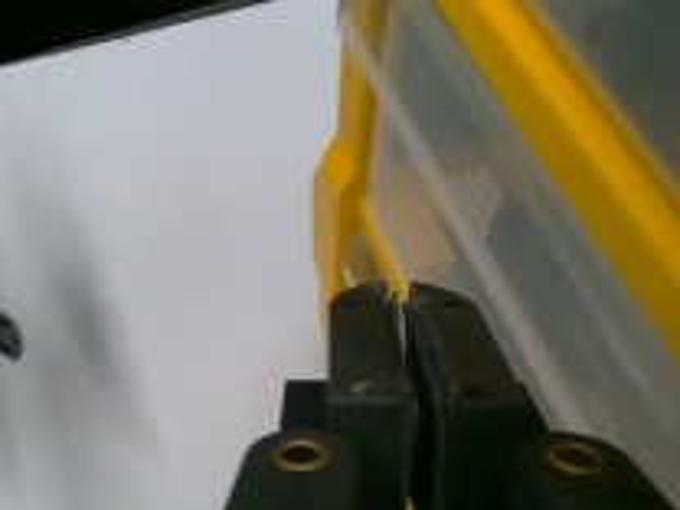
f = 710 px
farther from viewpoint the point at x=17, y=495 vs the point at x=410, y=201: The point at x=17, y=495
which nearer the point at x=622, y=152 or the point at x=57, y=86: The point at x=622, y=152
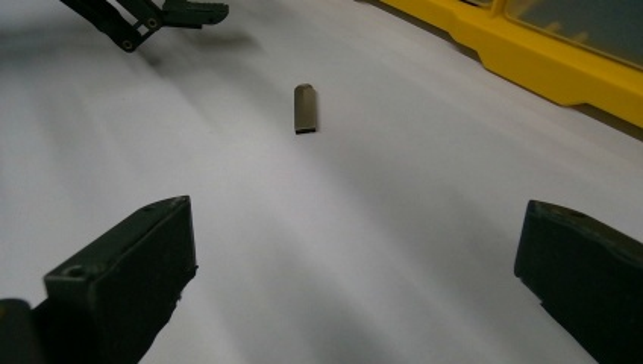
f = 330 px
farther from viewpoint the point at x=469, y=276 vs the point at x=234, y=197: The point at x=234, y=197
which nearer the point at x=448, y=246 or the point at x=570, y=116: The point at x=448, y=246
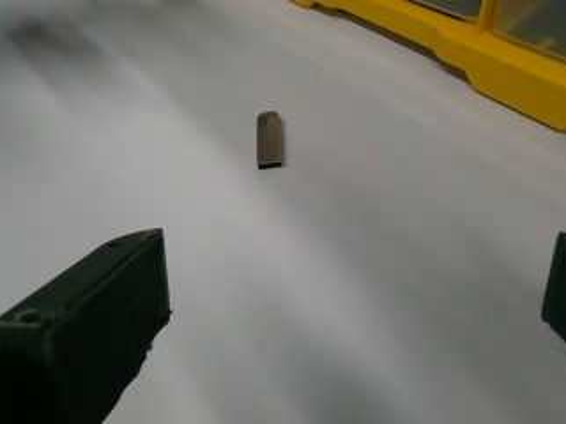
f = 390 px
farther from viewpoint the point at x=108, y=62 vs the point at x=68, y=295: The point at x=108, y=62
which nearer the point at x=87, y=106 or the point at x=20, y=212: The point at x=20, y=212
